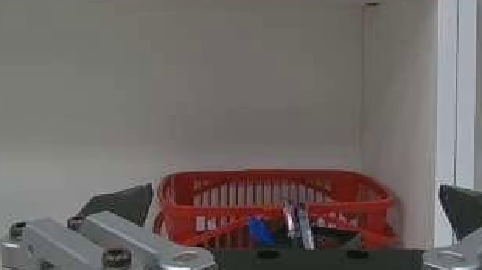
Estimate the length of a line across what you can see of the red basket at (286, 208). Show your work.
Real size ≈ 22.5 cm
Edges: (160, 208), (389, 208)
Size in the image = 389 - 160 = 229 px
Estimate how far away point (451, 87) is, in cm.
54.9
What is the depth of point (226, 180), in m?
0.745
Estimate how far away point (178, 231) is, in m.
0.584
